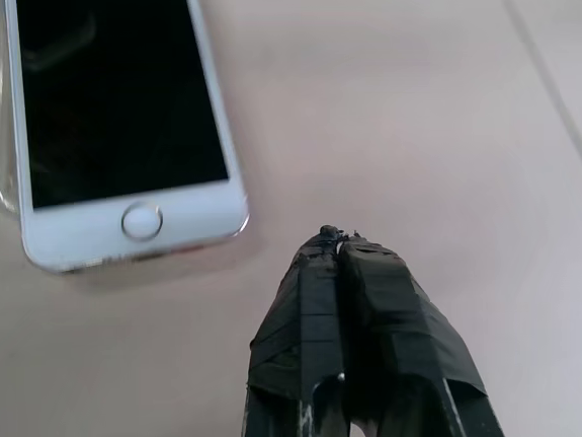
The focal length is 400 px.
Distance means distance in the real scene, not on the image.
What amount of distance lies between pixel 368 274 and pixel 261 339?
2.2 cm

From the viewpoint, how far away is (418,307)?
0.211ft

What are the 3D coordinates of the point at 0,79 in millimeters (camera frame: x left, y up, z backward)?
(87, 41, -119)

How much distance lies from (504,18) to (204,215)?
0.607 ft

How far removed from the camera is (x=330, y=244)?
0.290 ft

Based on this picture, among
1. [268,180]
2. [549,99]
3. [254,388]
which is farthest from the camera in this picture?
[549,99]

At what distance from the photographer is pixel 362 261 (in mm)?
76

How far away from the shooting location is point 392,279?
0.070 meters

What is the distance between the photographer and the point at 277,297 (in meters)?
0.074

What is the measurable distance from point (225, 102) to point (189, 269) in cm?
5.9

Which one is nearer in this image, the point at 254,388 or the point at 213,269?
the point at 254,388

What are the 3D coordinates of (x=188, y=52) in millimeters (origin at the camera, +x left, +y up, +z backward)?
(33, 54, -129)

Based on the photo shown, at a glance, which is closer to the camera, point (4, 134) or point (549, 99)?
point (4, 134)

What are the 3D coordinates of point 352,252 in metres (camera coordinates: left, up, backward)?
(-0.012, -0.007, -0.080)

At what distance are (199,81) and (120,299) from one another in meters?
0.070

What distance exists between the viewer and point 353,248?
8.4cm

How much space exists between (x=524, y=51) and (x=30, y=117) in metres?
0.213

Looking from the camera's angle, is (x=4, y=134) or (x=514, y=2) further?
(x=514, y=2)

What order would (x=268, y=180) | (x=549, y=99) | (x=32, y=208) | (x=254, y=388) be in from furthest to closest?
(x=549, y=99)
(x=268, y=180)
(x=32, y=208)
(x=254, y=388)

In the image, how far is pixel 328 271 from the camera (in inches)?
2.92

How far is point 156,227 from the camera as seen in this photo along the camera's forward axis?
109mm

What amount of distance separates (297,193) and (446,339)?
0.266 ft

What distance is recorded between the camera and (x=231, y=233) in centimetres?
11.7
